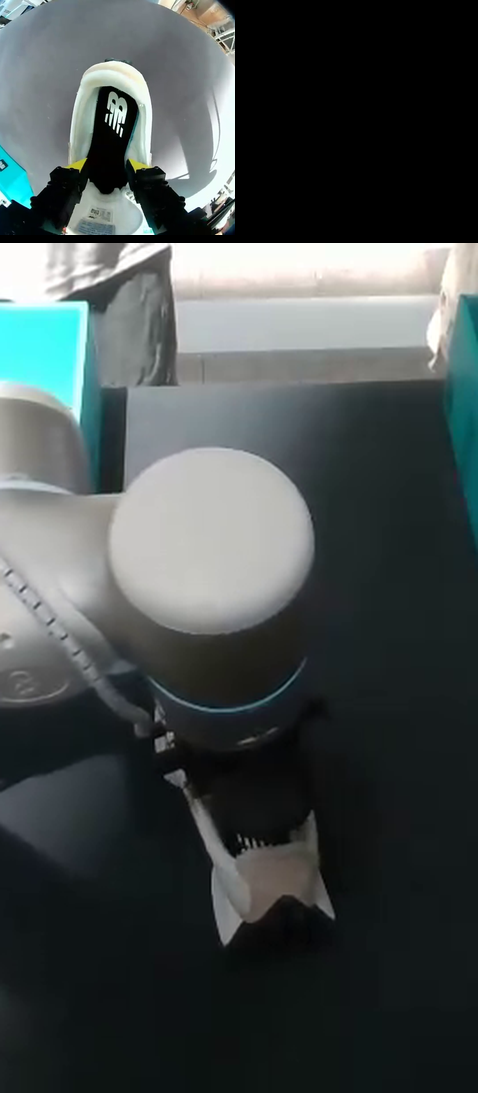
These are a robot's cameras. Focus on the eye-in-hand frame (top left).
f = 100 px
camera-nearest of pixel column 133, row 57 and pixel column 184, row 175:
pixel column 133, row 57
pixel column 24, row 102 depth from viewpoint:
0.186m
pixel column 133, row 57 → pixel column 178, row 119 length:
0.145m
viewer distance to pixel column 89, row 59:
0.165m
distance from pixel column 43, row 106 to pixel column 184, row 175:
0.396m
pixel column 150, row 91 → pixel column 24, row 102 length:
0.299m
